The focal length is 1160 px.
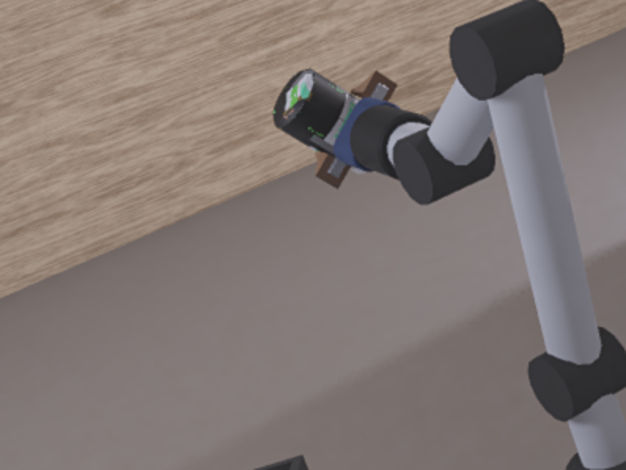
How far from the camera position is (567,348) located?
98.2 cm

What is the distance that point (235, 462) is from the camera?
1474mm

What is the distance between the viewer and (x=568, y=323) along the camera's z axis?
0.97 metres

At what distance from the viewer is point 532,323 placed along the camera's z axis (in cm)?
157.0

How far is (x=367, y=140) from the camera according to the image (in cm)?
109.7

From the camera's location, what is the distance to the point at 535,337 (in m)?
1.51

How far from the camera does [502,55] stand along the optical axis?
2.877 feet

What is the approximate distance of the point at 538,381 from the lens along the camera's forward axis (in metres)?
1.02
